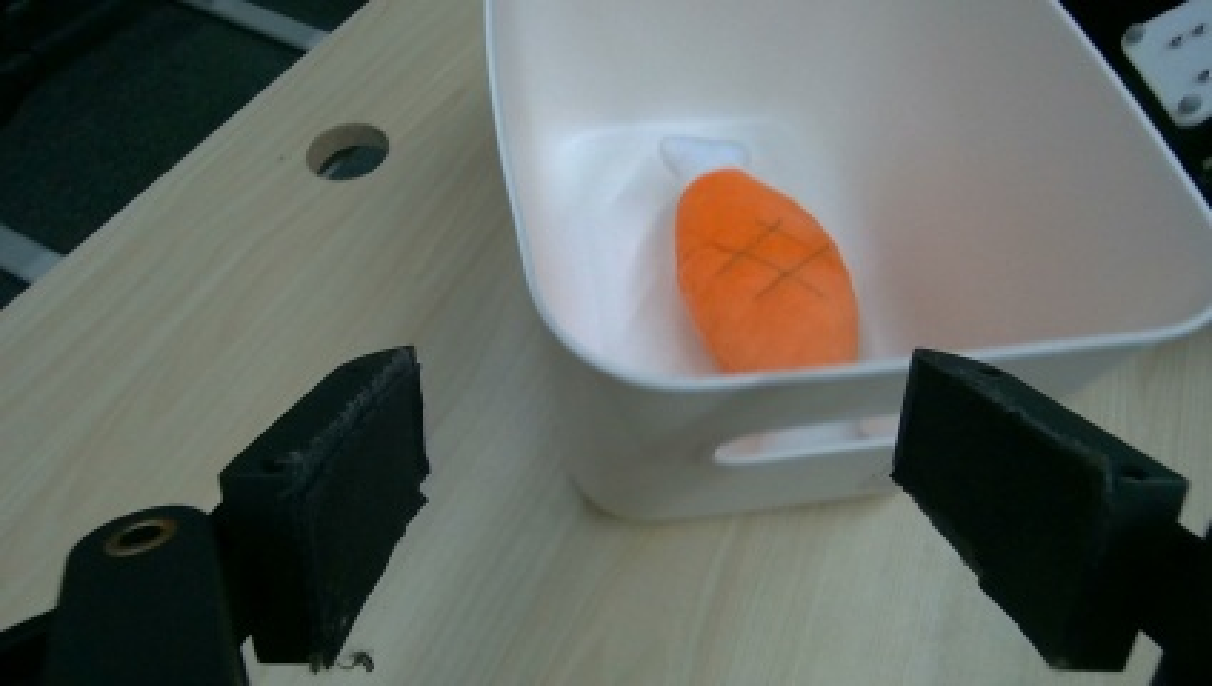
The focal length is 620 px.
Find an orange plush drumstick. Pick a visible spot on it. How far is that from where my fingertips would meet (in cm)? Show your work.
Where the fingertips would meet: pixel (659, 384), depth ≈ 11.4 cm
Orange plush drumstick: pixel (764, 275), depth ≈ 28.9 cm
Ahead = object depth - fingertip depth = 28.9 - 11.4 = 17.5 cm
Right of the fingertips ≈ 6.4 cm
Down from the fingertips ≈ -3.9 cm
Distance = √(ahead² + right² + down²) = √(17.5² + 6.4² + (-3.9)²) = 19.0 cm
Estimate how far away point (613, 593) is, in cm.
25.4
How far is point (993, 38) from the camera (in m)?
0.24
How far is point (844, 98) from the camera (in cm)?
33.9
